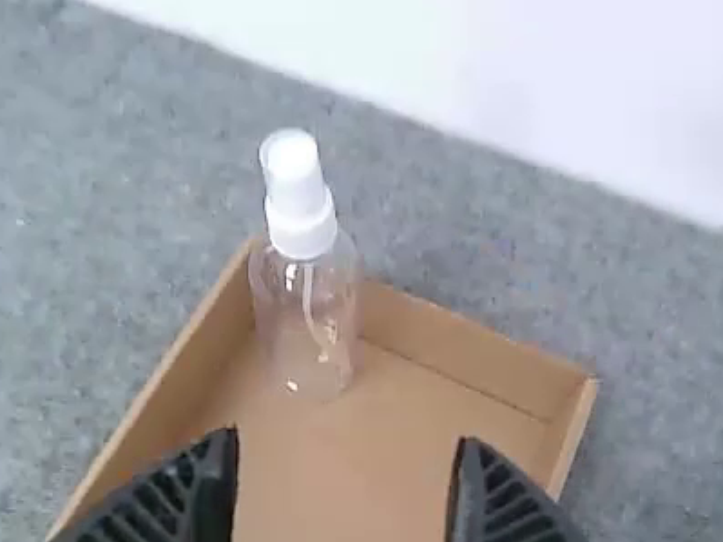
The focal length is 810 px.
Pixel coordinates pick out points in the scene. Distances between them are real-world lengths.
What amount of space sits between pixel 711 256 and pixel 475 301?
12.2 centimetres

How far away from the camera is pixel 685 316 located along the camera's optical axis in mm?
397

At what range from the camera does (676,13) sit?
1.151ft

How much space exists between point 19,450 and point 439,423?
0.604 ft

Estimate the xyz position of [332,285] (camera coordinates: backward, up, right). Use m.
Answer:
(-0.293, -0.005, -0.010)

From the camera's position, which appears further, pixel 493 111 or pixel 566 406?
pixel 493 111

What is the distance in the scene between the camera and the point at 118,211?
415mm

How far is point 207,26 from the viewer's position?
0.473 metres

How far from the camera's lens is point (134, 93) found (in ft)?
1.499

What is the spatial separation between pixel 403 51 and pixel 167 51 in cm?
14.2

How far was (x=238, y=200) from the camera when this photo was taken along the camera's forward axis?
0.422 meters

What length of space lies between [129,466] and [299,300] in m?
0.094

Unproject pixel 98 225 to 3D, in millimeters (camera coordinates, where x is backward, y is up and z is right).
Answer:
(-410, 23, -133)

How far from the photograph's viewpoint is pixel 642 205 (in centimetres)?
43.2

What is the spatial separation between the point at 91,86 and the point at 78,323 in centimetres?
15.2

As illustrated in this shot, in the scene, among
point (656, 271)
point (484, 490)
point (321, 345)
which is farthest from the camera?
point (656, 271)

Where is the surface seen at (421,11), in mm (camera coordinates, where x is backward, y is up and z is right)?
(-404, 125, 29)

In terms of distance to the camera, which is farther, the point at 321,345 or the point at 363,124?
the point at 363,124

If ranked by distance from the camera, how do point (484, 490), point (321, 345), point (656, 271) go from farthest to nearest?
point (656, 271), point (321, 345), point (484, 490)

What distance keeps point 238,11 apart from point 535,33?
0.540 feet

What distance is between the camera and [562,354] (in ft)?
1.255

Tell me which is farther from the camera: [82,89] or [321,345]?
[82,89]

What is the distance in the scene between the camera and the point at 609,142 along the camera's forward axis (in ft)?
1.378
